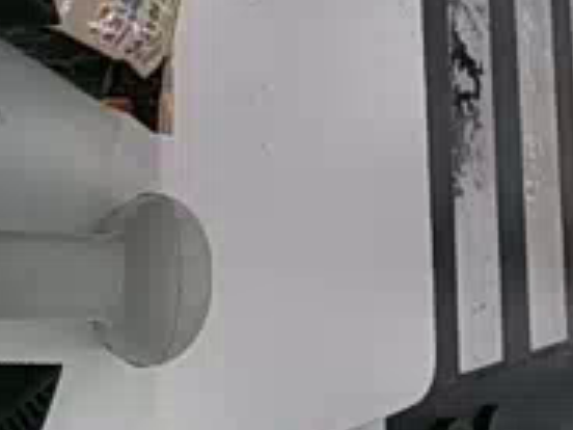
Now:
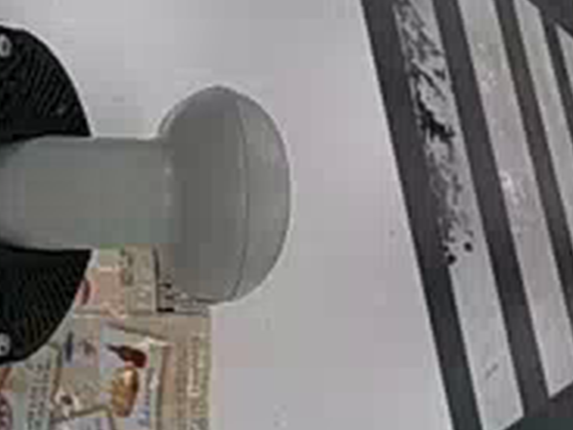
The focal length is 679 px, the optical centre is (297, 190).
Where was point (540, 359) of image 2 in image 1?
[528, 314]
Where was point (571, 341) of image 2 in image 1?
[562, 305]
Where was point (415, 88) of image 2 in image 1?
[452, 17]
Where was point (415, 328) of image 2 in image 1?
[411, 107]
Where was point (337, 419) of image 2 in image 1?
[316, 135]
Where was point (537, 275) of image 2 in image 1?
[541, 233]
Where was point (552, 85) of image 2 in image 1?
out of view
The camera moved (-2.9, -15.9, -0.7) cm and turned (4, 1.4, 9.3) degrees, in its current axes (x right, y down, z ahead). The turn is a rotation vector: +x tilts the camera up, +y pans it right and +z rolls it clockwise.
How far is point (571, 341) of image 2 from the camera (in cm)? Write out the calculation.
Match in image 1: (562, 305)
Lens distortion: small
Corrected for the turn = (562, 305) rotated by (-4, -1.4, -9.3) degrees = (565, 309)
Parallax in y = 309 - 341 = -32 px
Pixels from centre = 309 - 190 = 119 px
Depth = (focal length · move down - pixels from centre · move ahead) / parallax = (679 · (-15.9) - 119 · (-0.7)) / (-32) = (-10796.1 - (-83.3)) / (-32) = -10712.8 / (-32) = 334.8 cm
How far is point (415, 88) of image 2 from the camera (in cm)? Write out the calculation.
Match in image 1: (452, 17)
Lens distortion: small
Corrected for the turn = (452, 17) rotated by (-4, -1.4, -9.3) degrees = (407, 46)
Parallax in y = 46 - 88 = -42 px
Pixels from centre = 46 - 190 = -144 px
Depth = (focal length · move down - pixels from centre · move ahead) / parallax = (679 · (-15.9) - (-144) · (-0.7)) / (-42) = (-10796.1 - 100.8) / (-42) = -10896.9 / (-42) = 259.4 cm
